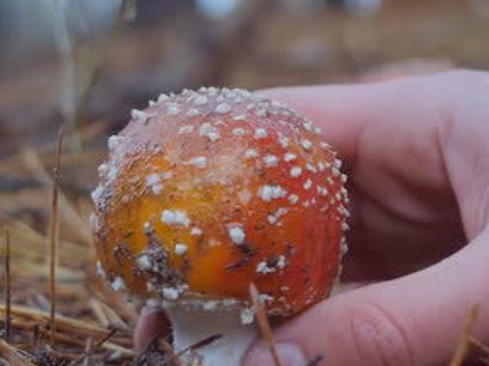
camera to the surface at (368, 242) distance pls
31.7 cm
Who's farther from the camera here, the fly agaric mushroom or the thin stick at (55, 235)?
The thin stick
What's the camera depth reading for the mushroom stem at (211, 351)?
25.2 cm
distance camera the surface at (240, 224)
22.4 cm
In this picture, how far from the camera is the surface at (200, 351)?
25.3 cm
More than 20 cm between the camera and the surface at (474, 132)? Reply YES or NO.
YES
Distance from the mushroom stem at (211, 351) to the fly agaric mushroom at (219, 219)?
4.0 cm
